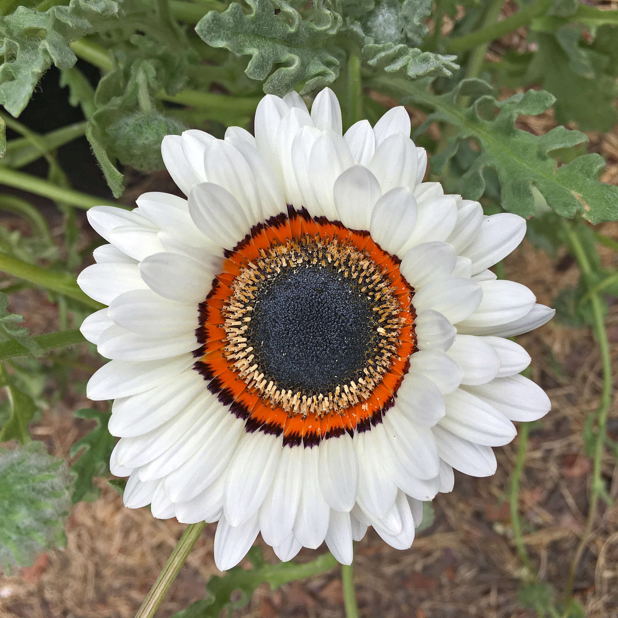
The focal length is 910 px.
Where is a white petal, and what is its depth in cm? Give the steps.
Location: (134, 377)
Endpoints: (86, 389), (193, 361)
Span in pixels = sqrt((193 - 86)^2 + (389 - 361)^2) = 111 px
Actual span: about 1.7 cm
Distance from the camera = focal length * actual span / span in pixels = 910 * 1.7 / 111 = 13.9 cm
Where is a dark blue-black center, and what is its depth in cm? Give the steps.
Location: (311, 329)
Endpoints: (280, 272), (342, 384)
Span in pixels = sqrt((342 - 280)^2 + (384 - 272)^2) = 128 px
Actual span: about 2.1 cm
Distance from the camera = focal length * actual span / span in pixels = 910 * 2.1 / 128 = 14.9 cm
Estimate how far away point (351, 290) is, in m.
0.145
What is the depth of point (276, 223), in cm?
14.1
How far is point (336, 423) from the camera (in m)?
0.147
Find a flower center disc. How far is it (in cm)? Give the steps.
Location: (306, 327)
Endpoints: (264, 429), (349, 231)
Span in pixels = sqrt((349 - 264)^2 + (429 - 231)^2) = 215 px
Actual span: about 3.5 cm
Distance from the camera = focal length * actual span / span in pixels = 910 * 3.5 / 215 = 14.8 cm
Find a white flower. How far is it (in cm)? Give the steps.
Location: (308, 333)
Endpoints: (230, 567), (334, 96)
Span in pixels = sqrt((334 - 230)^2 + (567 - 96)^2) = 482 px
Actual span: about 7.2 cm
Distance from the camera = focal length * actual span / span in pixels = 910 * 7.2 / 482 = 13.6 cm
